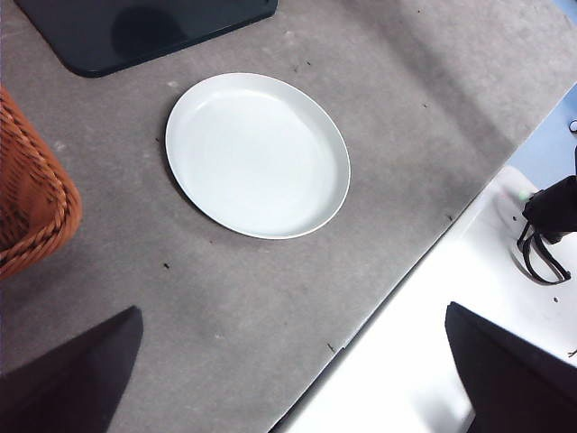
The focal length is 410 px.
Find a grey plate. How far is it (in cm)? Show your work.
Location: (257, 152)
Edge pixels: (174, 106), (341, 206)
Size in the image = sqrt((341 - 174)^2 + (206 - 106)^2) = 195 px
True size ≈ 18.9 cm
Distance from the camera = focal length * true size / size in the image = 410 * 18.9 / 195 = 39.7 cm
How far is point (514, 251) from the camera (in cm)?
50.1
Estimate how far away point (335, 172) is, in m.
0.438
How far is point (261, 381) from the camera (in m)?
0.333
